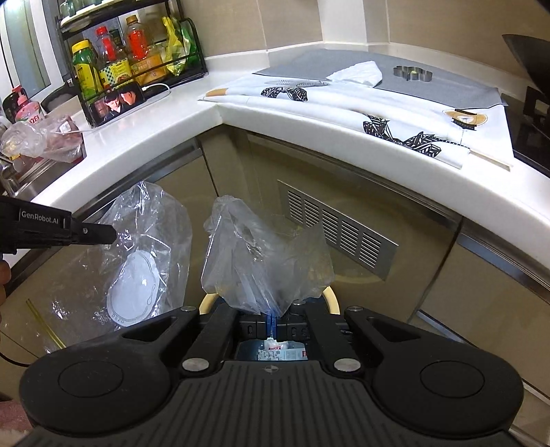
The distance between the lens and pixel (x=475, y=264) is 20.6 centimeters.
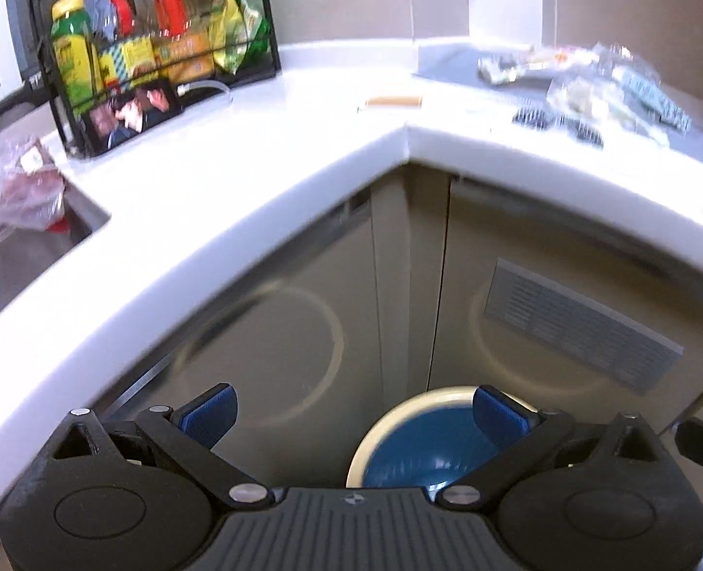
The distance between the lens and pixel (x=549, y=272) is 32.3 centimeters.
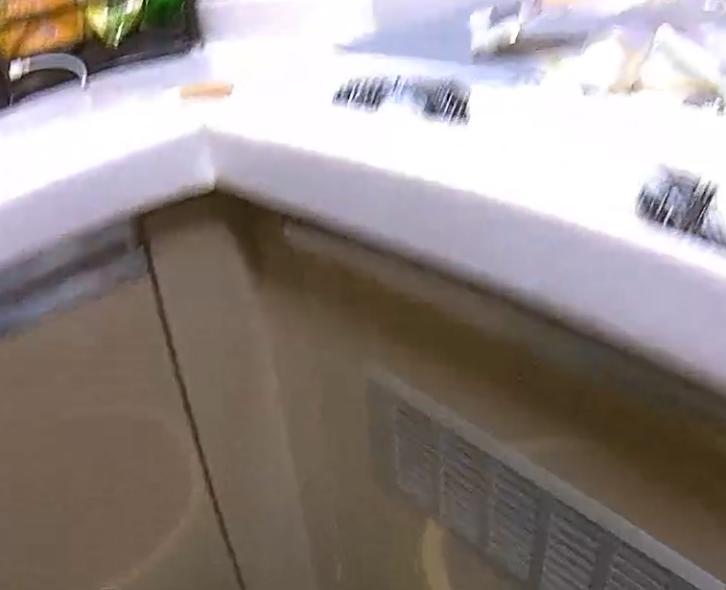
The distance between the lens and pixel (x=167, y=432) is 46.2 centimeters.
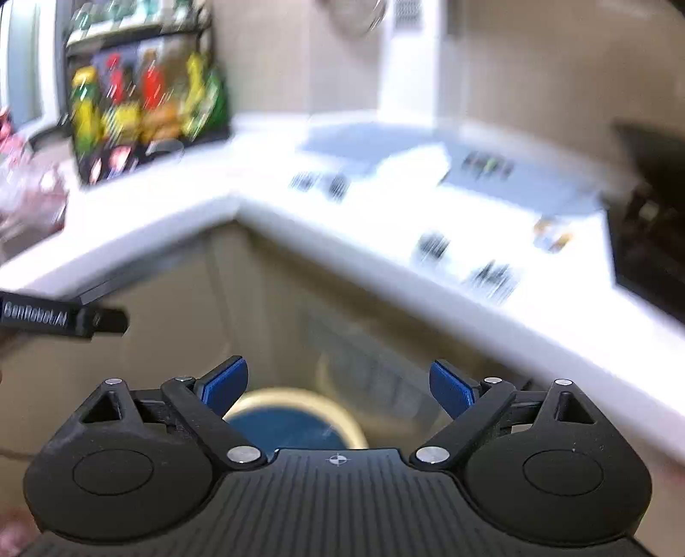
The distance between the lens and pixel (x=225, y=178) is 41.6 centimeters.
